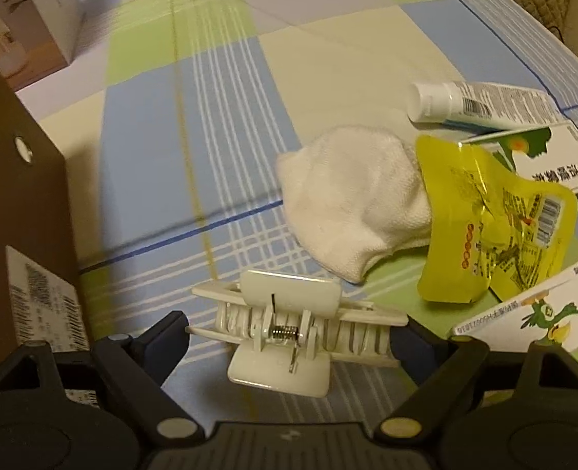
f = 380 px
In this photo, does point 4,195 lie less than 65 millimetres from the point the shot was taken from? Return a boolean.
false
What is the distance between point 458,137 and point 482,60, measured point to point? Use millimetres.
97 millimetres
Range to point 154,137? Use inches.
10.1 inches
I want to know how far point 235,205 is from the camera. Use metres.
0.224 metres
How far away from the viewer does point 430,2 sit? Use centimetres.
30.6 centimetres
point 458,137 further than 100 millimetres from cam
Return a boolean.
true
